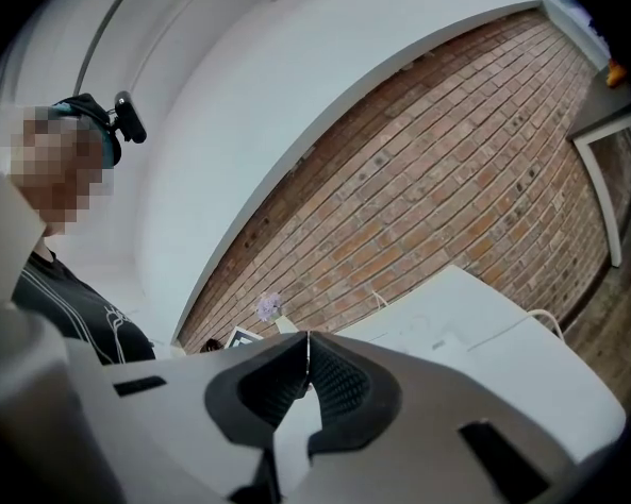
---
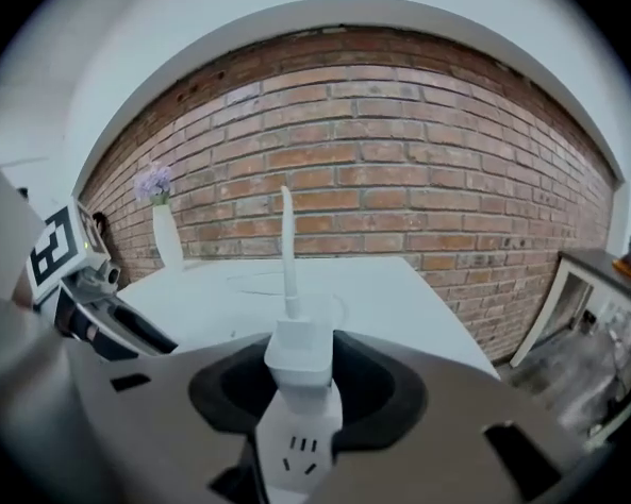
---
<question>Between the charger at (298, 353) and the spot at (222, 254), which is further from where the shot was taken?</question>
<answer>the spot at (222, 254)</answer>
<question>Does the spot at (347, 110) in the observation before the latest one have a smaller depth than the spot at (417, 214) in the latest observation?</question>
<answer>no</answer>
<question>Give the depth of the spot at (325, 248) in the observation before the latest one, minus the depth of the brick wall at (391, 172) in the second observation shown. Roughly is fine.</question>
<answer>31 centimetres</answer>
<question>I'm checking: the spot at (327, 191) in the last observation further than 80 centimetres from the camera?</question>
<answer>no</answer>
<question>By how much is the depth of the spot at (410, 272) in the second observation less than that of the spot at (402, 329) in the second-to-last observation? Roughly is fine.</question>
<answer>6 centimetres</answer>
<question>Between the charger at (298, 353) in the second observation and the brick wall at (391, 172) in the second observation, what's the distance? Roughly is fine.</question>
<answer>43 centimetres</answer>
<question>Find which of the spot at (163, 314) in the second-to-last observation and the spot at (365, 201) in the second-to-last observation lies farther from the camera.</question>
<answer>the spot at (163, 314) in the second-to-last observation</answer>
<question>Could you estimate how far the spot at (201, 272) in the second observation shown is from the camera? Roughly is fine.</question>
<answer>41 centimetres</answer>
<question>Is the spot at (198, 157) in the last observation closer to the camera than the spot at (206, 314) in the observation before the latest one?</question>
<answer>yes</answer>
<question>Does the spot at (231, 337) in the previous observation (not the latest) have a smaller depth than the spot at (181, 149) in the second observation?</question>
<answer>yes</answer>
